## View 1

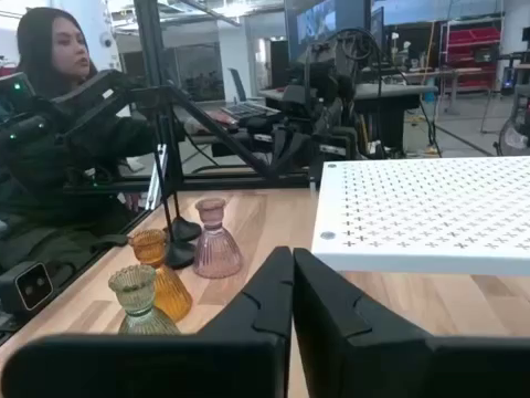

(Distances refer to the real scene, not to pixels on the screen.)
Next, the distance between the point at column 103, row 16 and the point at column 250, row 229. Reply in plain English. The estimated distance from the point at column 250, row 229 to the point at column 103, row 16 is 390.3 cm.
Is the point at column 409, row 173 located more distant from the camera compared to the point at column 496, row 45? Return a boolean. false
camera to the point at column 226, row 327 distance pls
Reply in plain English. The distance from the camera to the point at column 226, row 327 is 6.0 cm.
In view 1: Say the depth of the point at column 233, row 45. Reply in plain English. Looking through the camera, the point at column 233, row 45 is about 422.1 cm away.
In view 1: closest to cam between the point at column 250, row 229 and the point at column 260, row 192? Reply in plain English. Of the point at column 250, row 229 and the point at column 260, row 192, the shallower in depth is the point at column 250, row 229.
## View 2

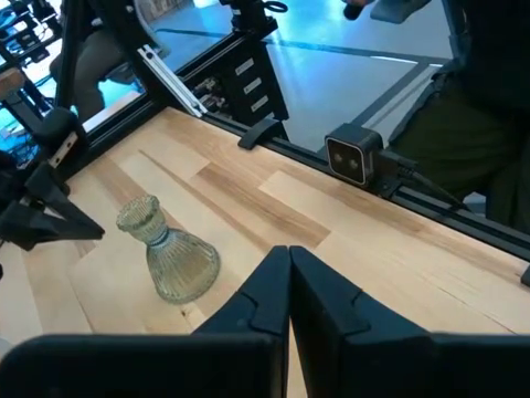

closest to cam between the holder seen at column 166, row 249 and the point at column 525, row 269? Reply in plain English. For the holder seen at column 166, row 249 versus the point at column 525, row 269, closer to the camera is the point at column 525, row 269.
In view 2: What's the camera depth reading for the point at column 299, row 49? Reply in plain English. The depth of the point at column 299, row 49 is 270.1 cm.
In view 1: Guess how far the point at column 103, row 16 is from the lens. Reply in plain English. The scene depth at the point at column 103, row 16 is 359.2 cm.
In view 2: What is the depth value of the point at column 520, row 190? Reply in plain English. The distance from the camera to the point at column 520, row 190 comes out to 61.5 cm.
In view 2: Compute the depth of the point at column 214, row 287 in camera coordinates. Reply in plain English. The camera sees the point at column 214, row 287 at a depth of 33.0 cm.
